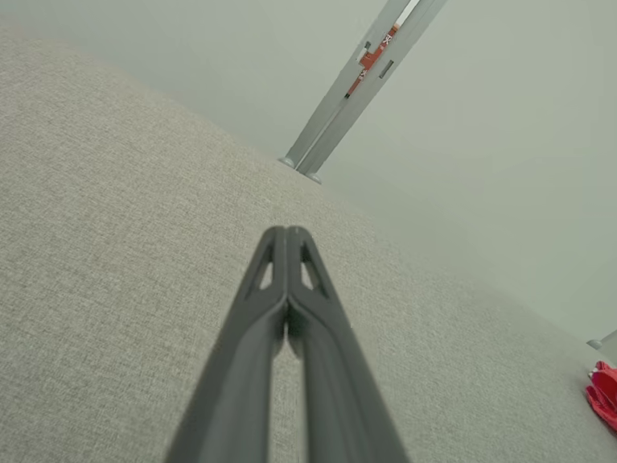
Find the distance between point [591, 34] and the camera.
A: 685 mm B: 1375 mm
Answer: A
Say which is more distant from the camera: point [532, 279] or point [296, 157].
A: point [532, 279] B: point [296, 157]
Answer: A
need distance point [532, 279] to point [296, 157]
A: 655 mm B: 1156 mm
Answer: A
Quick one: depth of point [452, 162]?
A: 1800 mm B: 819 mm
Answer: B
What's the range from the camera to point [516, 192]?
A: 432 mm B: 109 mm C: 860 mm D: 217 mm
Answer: C
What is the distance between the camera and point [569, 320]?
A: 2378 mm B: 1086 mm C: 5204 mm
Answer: B
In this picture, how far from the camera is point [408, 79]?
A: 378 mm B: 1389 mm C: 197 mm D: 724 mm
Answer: D
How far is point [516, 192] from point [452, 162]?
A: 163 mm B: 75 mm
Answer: A
